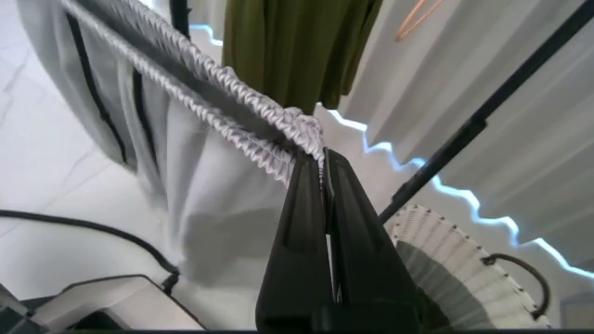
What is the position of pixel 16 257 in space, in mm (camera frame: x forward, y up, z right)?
(859, -264, -809)

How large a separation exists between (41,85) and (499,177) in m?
1.920

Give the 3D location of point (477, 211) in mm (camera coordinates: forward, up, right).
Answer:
(1334, -198, 817)

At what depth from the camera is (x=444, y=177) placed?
1.353 metres

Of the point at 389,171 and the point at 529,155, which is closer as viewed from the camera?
the point at 529,155

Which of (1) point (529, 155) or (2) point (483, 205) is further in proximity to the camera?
(2) point (483, 205)

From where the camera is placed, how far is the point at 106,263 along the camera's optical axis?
909 millimetres

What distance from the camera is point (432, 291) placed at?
2.856 ft

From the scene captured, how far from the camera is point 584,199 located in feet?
3.454

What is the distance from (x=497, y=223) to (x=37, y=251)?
173.1cm

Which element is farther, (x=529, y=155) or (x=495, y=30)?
(x=529, y=155)

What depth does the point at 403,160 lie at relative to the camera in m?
1.375

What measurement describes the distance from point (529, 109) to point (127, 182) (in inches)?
55.79

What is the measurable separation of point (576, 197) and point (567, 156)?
18.3 centimetres

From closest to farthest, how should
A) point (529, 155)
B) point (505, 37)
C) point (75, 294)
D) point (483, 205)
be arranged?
point (75, 294), point (505, 37), point (529, 155), point (483, 205)

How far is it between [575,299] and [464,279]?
85.2 cm

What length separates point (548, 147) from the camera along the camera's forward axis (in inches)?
40.42

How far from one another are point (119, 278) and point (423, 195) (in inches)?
46.62

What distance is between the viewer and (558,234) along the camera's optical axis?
3.974ft

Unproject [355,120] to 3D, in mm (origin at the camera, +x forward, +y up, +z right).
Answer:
(1463, 227, 292)

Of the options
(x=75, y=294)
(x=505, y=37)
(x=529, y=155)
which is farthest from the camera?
(x=529, y=155)

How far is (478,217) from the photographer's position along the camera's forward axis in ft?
4.353

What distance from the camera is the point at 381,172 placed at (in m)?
1.364
